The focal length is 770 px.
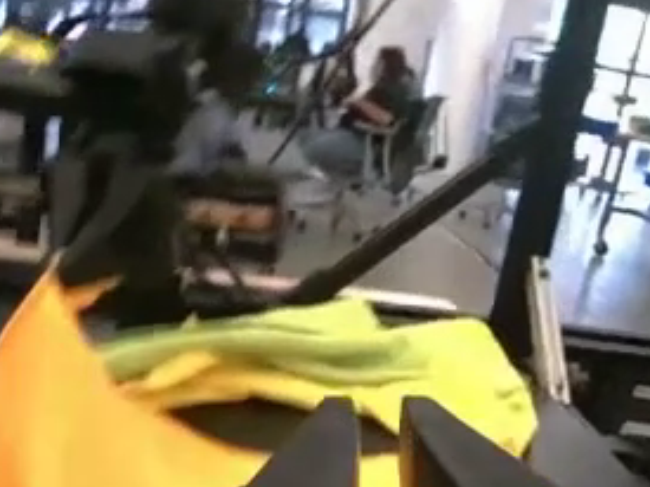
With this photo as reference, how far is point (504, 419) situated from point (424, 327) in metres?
0.175

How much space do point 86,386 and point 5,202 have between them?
0.127 metres

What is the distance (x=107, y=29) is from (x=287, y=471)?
1.255 ft

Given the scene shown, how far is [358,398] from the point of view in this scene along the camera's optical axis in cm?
56.6

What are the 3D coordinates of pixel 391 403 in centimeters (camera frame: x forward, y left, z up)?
(56.1, -4.9, -11.9)

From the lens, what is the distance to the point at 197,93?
438mm

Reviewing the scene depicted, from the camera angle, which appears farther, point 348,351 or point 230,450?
point 348,351

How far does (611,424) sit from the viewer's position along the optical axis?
0.811m

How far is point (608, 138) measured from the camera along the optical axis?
14.856 ft

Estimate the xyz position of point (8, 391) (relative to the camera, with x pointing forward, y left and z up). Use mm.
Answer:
(315, 133, -62)

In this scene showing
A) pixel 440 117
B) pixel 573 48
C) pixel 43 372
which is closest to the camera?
pixel 43 372

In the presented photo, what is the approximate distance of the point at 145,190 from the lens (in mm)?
390

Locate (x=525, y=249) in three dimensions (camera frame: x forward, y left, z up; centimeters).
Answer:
(75.0, -19.5, -0.7)

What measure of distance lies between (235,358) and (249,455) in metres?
0.102

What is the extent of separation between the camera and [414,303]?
85.2 centimetres

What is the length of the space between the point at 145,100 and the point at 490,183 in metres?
0.450

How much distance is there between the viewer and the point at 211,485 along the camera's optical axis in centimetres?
42.8

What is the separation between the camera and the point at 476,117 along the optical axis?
4.477 m

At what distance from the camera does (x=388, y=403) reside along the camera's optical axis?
0.561 meters

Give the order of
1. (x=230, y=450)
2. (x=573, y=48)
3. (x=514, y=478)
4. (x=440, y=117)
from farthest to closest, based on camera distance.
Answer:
(x=440, y=117) > (x=573, y=48) > (x=230, y=450) > (x=514, y=478)

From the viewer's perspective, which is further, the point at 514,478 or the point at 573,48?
the point at 573,48

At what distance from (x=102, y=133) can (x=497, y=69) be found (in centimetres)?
425.6

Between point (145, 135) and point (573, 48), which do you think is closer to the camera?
point (145, 135)
